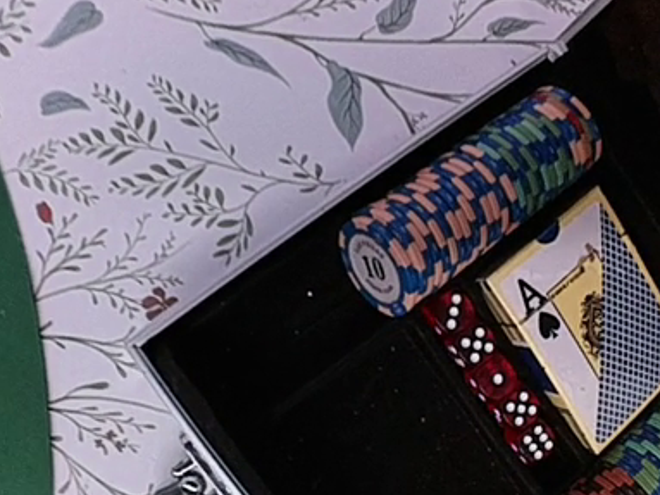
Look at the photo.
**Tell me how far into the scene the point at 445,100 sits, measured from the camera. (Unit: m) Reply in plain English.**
The distance from the camera to the point at 445,100 is 0.251m.

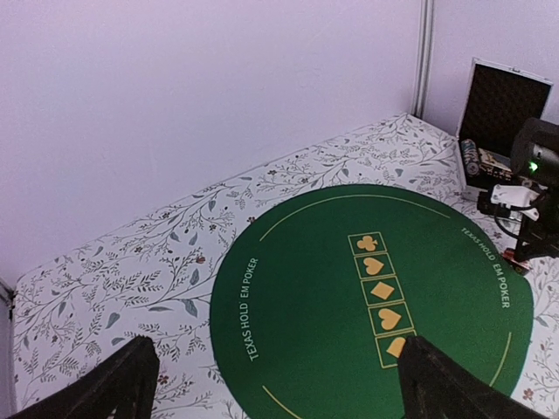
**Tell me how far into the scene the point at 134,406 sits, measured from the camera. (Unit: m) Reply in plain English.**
The distance from the camera to the point at 134,406 is 0.075m.

